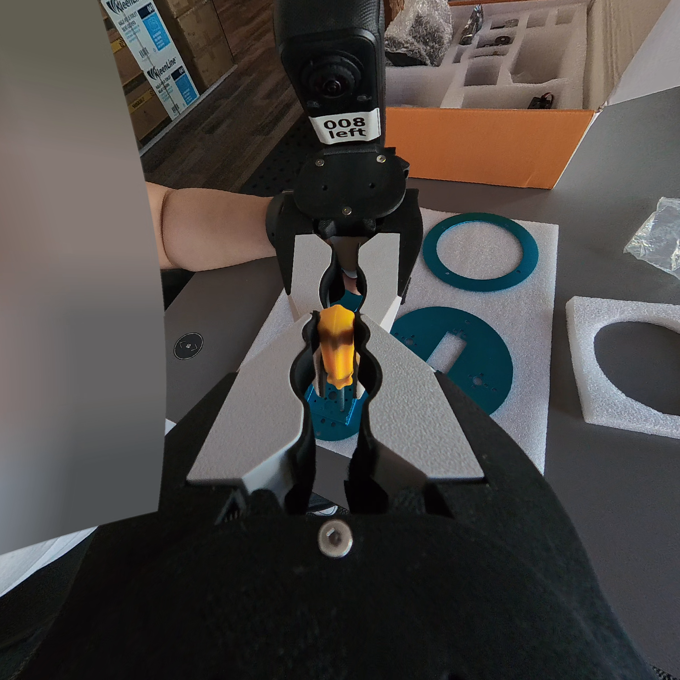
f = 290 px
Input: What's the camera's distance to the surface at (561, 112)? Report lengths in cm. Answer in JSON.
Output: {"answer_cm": 28.8}
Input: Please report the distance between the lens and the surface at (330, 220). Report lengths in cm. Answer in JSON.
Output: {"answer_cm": 18.3}
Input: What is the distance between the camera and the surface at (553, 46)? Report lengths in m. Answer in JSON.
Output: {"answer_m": 0.400}
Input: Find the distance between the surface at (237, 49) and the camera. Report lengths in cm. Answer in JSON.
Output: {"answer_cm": 293.8}
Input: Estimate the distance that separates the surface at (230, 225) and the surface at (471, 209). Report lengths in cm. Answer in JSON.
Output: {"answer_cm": 29.3}
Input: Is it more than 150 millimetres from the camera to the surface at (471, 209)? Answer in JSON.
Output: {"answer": true}
